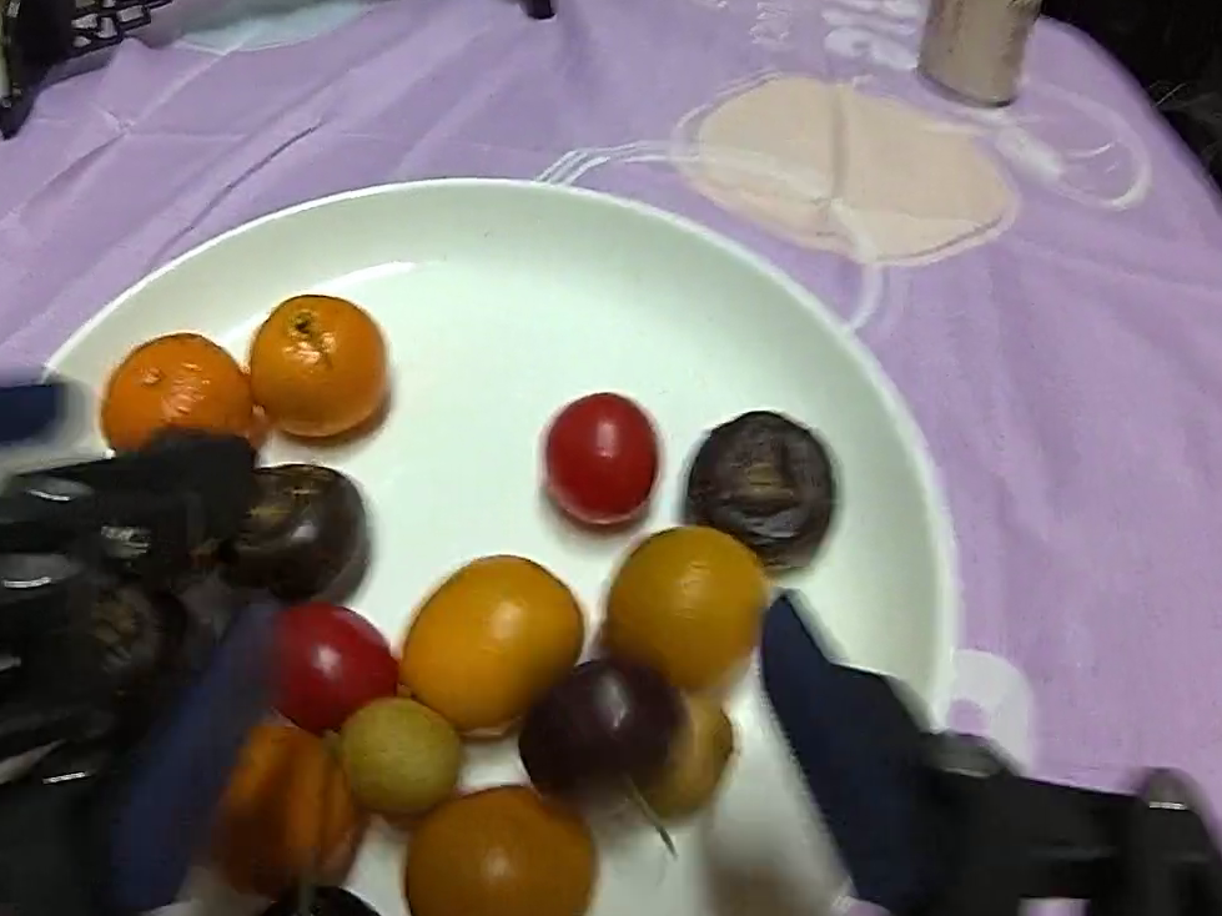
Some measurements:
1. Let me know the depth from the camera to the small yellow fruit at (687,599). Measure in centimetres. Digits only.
15.0
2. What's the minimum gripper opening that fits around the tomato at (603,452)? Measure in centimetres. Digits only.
2.7
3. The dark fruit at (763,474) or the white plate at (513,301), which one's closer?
dark fruit
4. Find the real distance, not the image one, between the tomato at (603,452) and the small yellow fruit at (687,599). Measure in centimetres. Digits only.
4.4
